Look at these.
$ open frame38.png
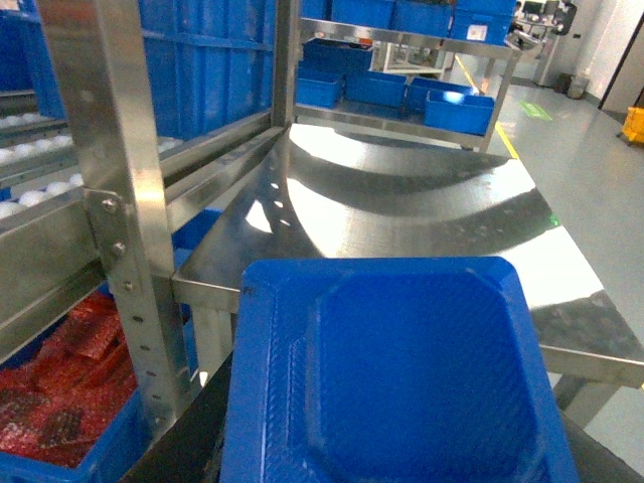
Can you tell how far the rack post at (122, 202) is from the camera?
approx. 36.7 centimeters

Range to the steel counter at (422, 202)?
approx. 71.5 centimeters

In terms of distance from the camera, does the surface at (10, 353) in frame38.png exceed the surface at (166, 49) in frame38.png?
no

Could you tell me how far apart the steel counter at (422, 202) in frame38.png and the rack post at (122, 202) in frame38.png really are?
approx. 49.6 centimeters

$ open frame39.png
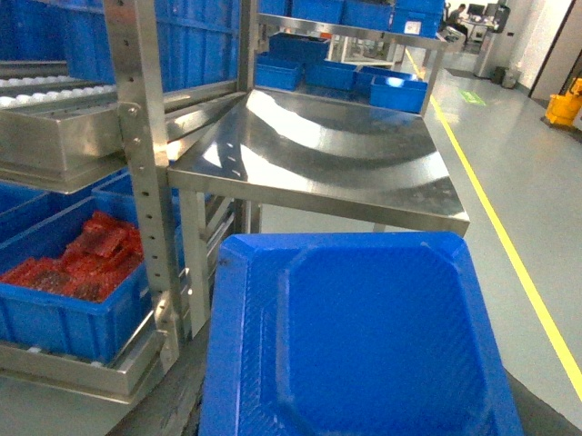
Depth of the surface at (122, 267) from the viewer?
approx. 101.6 centimeters

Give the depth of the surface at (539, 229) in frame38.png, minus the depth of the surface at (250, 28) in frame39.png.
-40.4 centimeters

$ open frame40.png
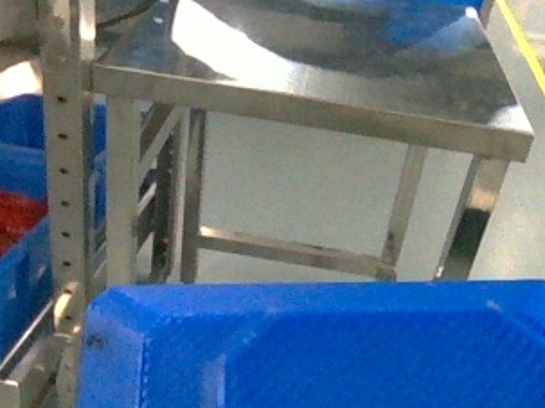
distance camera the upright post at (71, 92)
approx. 89.9 centimeters

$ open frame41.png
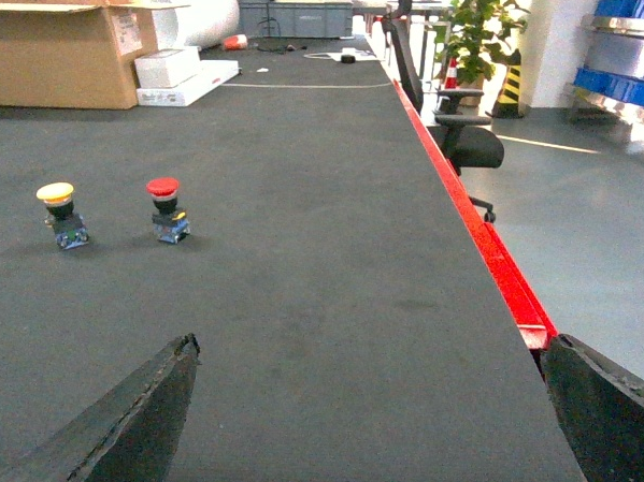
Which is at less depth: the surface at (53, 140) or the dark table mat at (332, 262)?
the dark table mat at (332, 262)

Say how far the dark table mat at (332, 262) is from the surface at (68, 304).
approx. 29.4 centimeters

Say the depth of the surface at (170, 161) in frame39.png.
approx. 71.7 centimeters

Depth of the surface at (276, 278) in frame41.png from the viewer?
approx. 50.2 centimeters

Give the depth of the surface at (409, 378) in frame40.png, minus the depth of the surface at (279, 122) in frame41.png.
-103.0 centimeters

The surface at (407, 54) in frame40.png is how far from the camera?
approx. 111.1 centimeters

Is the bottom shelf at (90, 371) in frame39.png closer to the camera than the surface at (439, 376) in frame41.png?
no

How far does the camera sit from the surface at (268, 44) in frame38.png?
approx. 89.4 centimeters

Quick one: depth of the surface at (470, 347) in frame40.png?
approx. 6.6 centimeters

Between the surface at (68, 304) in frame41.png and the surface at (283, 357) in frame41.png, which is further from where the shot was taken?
the surface at (68, 304) in frame41.png

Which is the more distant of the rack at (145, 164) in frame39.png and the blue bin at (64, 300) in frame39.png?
the blue bin

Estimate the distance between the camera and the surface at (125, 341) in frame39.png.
approx. 85.1 centimeters

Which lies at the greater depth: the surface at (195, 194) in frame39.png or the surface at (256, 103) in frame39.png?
the surface at (256, 103) in frame39.png

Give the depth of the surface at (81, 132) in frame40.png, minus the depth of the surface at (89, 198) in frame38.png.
55.5 centimeters

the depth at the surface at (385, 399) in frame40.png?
approx. 6.4 centimeters

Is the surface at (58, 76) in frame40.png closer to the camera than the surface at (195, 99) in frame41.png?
yes

